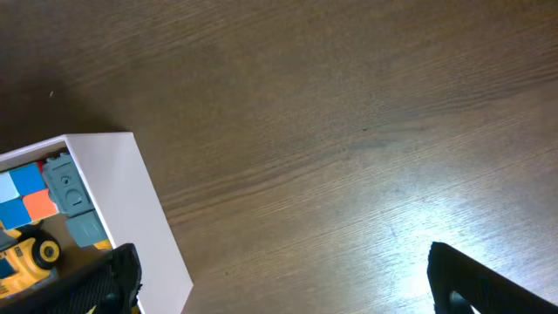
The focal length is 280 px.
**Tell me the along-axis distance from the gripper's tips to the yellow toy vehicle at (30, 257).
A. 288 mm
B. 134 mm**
B

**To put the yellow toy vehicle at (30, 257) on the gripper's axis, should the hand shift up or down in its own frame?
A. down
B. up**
A

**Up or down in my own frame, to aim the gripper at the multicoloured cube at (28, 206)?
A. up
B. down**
B

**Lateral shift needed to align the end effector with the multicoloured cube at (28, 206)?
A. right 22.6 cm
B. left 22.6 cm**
B

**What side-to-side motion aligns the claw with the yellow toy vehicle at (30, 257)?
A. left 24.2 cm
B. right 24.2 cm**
A

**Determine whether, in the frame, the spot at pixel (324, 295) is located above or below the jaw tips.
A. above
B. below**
B

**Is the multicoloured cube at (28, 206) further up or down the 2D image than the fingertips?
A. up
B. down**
A

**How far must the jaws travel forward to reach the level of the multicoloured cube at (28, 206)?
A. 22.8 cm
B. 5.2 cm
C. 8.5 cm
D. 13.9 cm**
D

